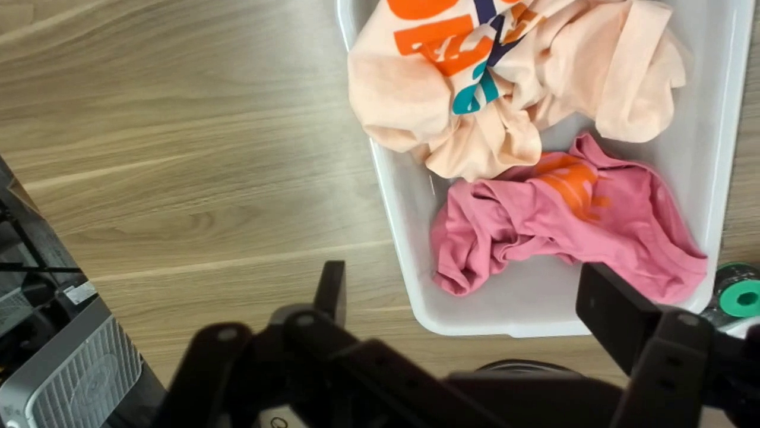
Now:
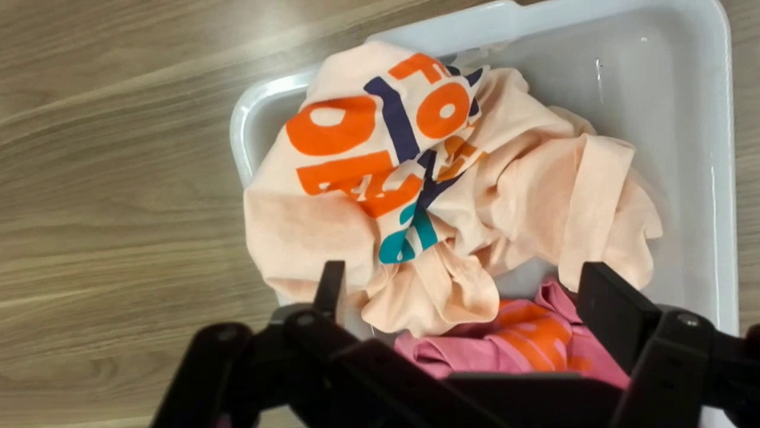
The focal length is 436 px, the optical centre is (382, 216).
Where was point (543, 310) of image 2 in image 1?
[576, 159]
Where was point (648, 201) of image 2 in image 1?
[676, 56]
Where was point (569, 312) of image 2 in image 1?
[598, 158]
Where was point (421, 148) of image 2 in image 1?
[497, 12]
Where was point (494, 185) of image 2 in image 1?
[548, 47]
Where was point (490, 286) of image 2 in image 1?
[535, 137]
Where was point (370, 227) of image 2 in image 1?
[446, 84]
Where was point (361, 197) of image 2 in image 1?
[440, 58]
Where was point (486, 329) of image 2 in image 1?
[527, 175]
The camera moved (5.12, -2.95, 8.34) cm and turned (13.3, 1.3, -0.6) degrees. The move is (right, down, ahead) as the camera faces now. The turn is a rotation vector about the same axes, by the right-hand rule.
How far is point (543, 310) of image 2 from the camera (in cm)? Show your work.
In image 1: (576, 159)
Lens distortion: small
Without the rotation = (576, 159) rotated by (-13.3, -1.3, 0.6) degrees = (564, 263)
Shift in y = 263 - 310 = -47 px
Pixels from centre = 263 - 216 = 47 px
Depth = (focal length * move down - pixels from centre * move ahead) / shift = (436 * (-2.95) - 47 * 8.34) / (-47) = (-1286.2 - 391.98) / (-47) = -1678.18 / (-47) = 35.7 cm
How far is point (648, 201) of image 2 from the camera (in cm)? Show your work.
In image 1: (676, 56)
Lens distortion: small
Without the rotation = (676, 56) rotated by (-13.3, -1.3, 0.6) degrees = (648, 168)
Shift in y = 168 - 201 = -33 px
Pixels from centre = 168 - 216 = -48 px
Depth = (focal length * move down - pixels from centre * move ahead) / shift = (436 * (-2.95) - (-48) * 8.34) / (-33) = (-1286.2 - (-400.32)) / (-33) = -885.88 / (-33) = 26.8 cm
